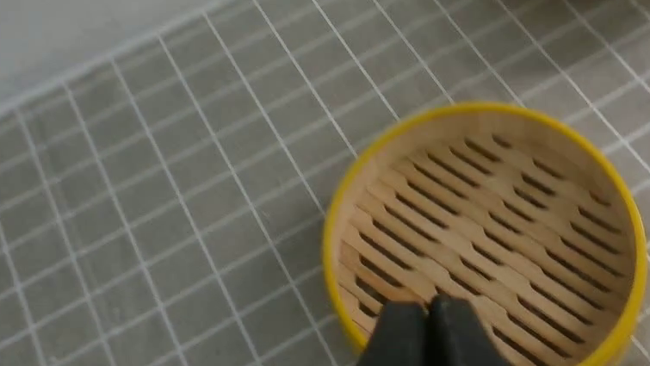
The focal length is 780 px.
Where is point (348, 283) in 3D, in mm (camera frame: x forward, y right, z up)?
(554, 17, -71)

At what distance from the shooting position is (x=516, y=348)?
51.7 cm

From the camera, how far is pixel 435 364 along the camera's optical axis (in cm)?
9.8

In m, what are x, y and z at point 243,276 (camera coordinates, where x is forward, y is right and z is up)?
(0.623, -0.064, -0.073)

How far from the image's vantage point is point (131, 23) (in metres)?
0.76

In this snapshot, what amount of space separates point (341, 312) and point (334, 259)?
45mm

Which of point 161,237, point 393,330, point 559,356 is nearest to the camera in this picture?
point 393,330

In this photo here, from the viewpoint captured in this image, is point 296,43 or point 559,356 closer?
point 559,356

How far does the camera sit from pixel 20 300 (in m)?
0.65

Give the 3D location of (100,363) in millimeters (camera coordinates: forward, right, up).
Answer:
(612, -168, -136)

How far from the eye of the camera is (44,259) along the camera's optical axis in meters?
0.67

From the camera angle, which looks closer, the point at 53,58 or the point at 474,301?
the point at 474,301

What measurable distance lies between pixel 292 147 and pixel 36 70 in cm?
25.8

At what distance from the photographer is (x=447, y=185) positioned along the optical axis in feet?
1.90

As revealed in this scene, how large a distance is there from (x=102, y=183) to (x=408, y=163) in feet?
0.90

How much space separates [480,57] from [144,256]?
1.090 feet

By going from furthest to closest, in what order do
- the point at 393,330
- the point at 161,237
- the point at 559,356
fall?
the point at 161,237 → the point at 559,356 → the point at 393,330

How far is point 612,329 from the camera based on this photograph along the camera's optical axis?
49.9 centimetres

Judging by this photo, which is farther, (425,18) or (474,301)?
(425,18)

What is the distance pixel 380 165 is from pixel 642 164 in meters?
0.21

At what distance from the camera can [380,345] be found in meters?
0.10

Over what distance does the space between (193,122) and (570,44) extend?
341mm

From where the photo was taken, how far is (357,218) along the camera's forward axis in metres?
0.58
